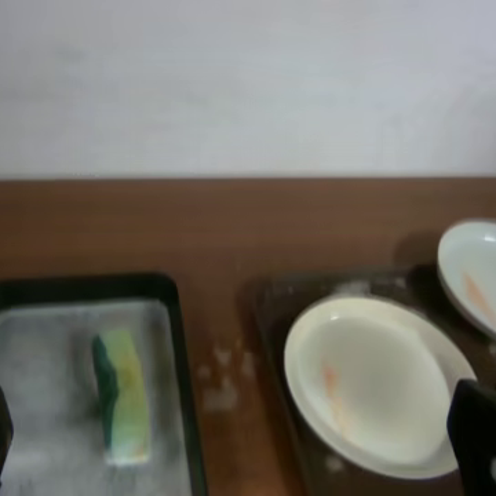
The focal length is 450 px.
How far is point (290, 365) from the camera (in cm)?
41.0
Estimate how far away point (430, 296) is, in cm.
52.5
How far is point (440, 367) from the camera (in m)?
0.452
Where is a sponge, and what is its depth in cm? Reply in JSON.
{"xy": [116, 360], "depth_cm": 35.9}
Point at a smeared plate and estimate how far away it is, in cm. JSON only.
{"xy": [376, 365], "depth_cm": 44.4}
